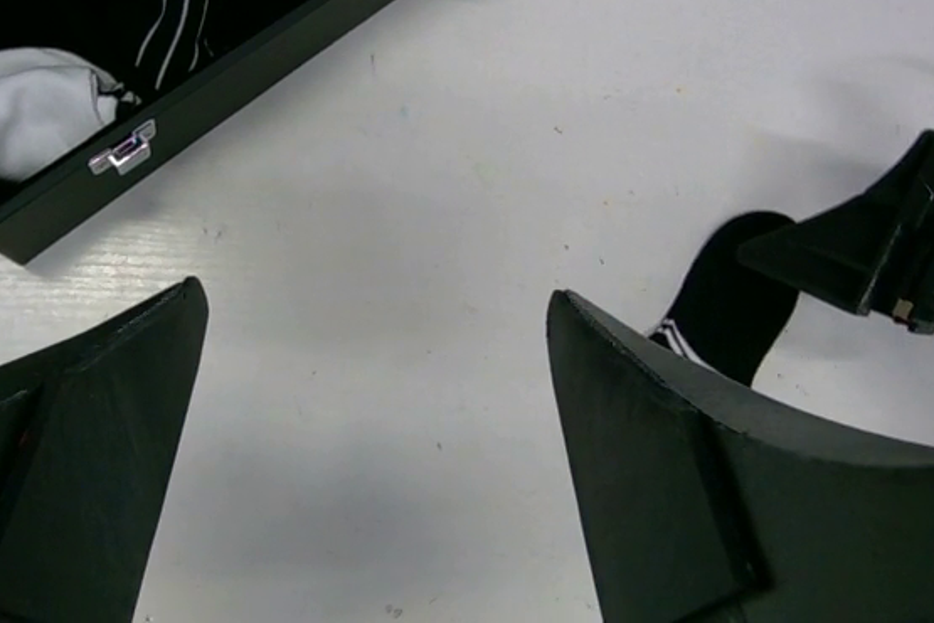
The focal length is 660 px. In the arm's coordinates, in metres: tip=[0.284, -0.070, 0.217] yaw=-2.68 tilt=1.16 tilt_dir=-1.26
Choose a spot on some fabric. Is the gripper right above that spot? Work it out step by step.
Fabric: pixel (9, 110)
Where the gripper would land: (259, 352)
Error right in the picture ≈ -0.119 m
Error up in the picture ≈ 0.095 m
Picture right, in the arm's axes = (cos(yaw), sin(yaw)) = (cos(-2.68), sin(-2.68)) = (-0.895, -0.445)
Picture up, in the arm's axes = (-sin(yaw), cos(yaw)) = (0.445, -0.895)
Move = error right × picture right + error up × picture up = -0.119 × (-0.895, -0.445) + 0.095 × (0.445, -0.895) = (0.149, -0.032) m
Goal = tip + move = (0.284, -0.070) + (0.149, -0.032) = (0.433, -0.102) m
Length of the move = √(0.149² + (-0.032)²) = 0.152 m
Lined up (within 0.02 m)? 0.152 ≥ 0.02, so no
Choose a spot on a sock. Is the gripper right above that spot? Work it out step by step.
Sock: pixel (727, 315)
Where the gripper would land: (259, 352)
Error right in the picture ≈ 0.304 m
Error up in the picture ≈ 0.032 m
Picture right, in the arm's axes = (cos(yaw), sin(yaw)) = (cos(-2.68), sin(-2.68)) = (-0.895, -0.445)
Picture up, in the arm's axes = (-sin(yaw), cos(yaw)) = (0.445, -0.895)
Move = error right × picture right + error up × picture up = 0.304 × (-0.895, -0.445) + 0.032 × (0.445, -0.895) = (-0.258, -0.164) m
Goal = tip + move = (0.284, -0.070) + (-0.258, -0.164) = (0.026, -0.234) m
Length of the move = √((-0.258)² + (-0.164)²) = 0.306 m
Lined up (within 0.02 m)? 0.306 ≥ 0.02, so no
